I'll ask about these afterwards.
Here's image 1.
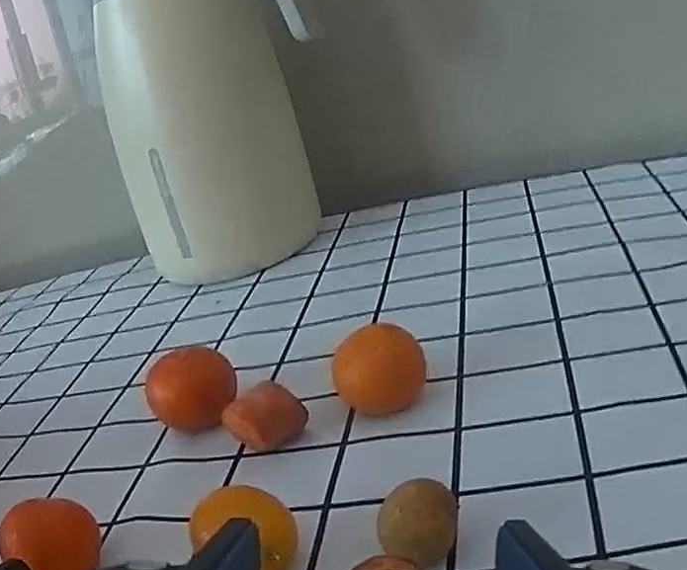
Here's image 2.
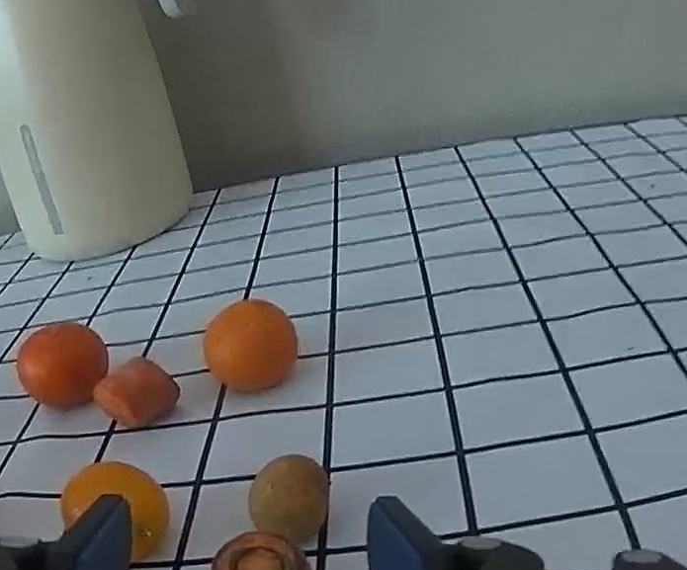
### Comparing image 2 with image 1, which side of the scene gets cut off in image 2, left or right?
left

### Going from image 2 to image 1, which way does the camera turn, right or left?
left

